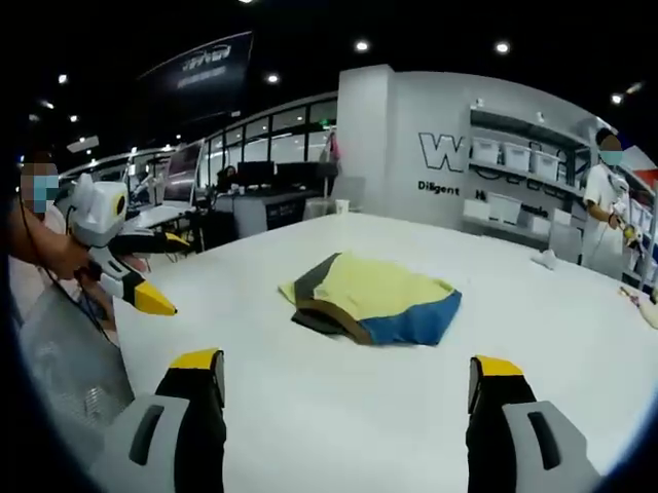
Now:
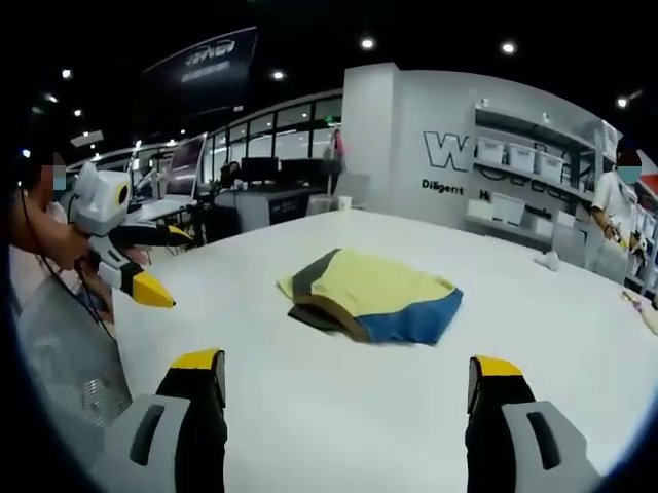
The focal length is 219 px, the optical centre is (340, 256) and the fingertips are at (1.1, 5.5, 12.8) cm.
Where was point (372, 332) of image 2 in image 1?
[374, 335]
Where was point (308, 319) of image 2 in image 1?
[311, 324]
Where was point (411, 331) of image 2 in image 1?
[413, 333]
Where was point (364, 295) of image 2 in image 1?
[365, 298]
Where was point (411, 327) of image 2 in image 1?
[413, 329]
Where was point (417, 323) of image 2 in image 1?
[418, 324]
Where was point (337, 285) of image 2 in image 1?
[339, 289]
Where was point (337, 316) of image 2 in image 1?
[340, 320]
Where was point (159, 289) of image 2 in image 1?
[161, 298]
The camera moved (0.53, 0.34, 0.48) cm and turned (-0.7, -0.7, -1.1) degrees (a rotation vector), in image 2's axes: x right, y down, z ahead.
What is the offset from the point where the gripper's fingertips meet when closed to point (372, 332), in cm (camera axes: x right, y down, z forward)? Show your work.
Same point in image 1: (374, 335)
Lens distortion: small
With the camera's turn undone = (374, 335) rotated by (0.7, 0.7, 1.1) degrees = (375, 333)
Parallax in x = 375 − 372 = 3 px, too small to triangulate
Estimated depth ≈ 28.9 cm
Right of the camera ≈ 4.4 cm
Down from the camera ≈ 10.5 cm
From the fingertips = (right, down, depth) − fingertips = (4.4, 10.5, 28.9) − (1.1, 5.5, 12.8) = (3.3, 5.0, 16.1) cm
Between the fingers? no
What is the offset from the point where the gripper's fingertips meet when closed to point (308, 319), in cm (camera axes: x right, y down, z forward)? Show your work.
Same point in image 1: (311, 324)
Lens distortion: small
With the camera's turn undone = (311, 324) rotated by (0.7, 0.7, 1.1) degrees = (313, 320)
Parallax in x = 313 − 308 = 5 px, too small to triangulate
Estimated depth ≈ 31.4 cm
Right of the camera ≈ -4.7 cm
Down from the camera ≈ 9.4 cm
From the fingertips = (right, down, depth) − fingertips = (-4.7, 9.4, 31.4) − (1.1, 5.5, 12.8) = (-5.8, 3.9, 18.6) cm
Between the fingers? no
